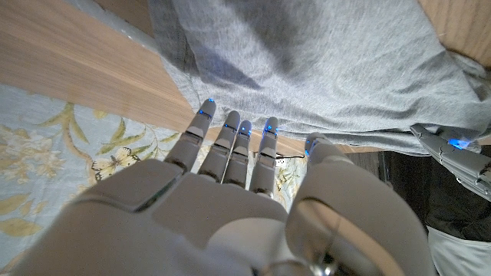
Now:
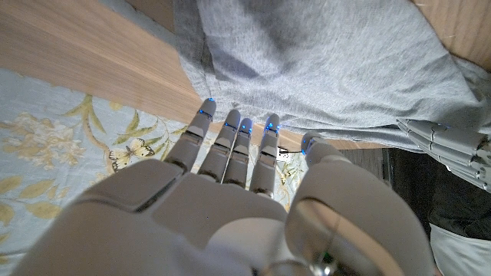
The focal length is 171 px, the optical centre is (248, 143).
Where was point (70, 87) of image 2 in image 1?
[49, 95]
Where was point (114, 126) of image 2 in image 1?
[98, 136]
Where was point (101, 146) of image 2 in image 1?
[83, 157]
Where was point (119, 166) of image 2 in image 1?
[103, 177]
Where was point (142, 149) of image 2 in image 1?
[128, 158]
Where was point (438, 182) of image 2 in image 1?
[433, 185]
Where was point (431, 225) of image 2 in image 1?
[428, 227]
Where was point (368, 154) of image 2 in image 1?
[364, 158]
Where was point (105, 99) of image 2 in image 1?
[88, 107]
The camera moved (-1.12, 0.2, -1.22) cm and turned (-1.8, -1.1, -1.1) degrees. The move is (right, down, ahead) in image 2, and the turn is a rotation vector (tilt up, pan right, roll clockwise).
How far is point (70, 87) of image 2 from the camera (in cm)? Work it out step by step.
Same point in image 1: (49, 95)
Lens distortion: small
Corrected for the turn = (49, 95) rotated by (1.8, 1.1, 1.1) degrees = (56, 87)
Shift in x = 56 - 70 = -14 px
Pixels from centre = 56 - 248 = -192 px
Depth = (focal length × move right - pixels from centre × move ahead) / shift = (171 × (-1.12) - (-192) × (-1.22)) / (-14) = (-191.52 - 234.24) / (-14) = -425.76 / (-14) = 30.4 cm
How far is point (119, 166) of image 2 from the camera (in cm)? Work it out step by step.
Same point in image 1: (103, 177)
Lens distortion: small
Corrected for the turn = (103, 177) rotated by (1.8, 1.1, 1.1) degrees = (109, 168)
Shift in x = 109 - 119 = -10 px
Pixels from centre = 109 - 248 = -139 px
Depth = (focal length × move right - pixels from centre × move ahead) / shift = (171 × (-1.12) - (-139) × (-1.22)) / (-10) = (-191.52 - 169.58) / (-10) = -361.1 / (-10) = 36.1 cm
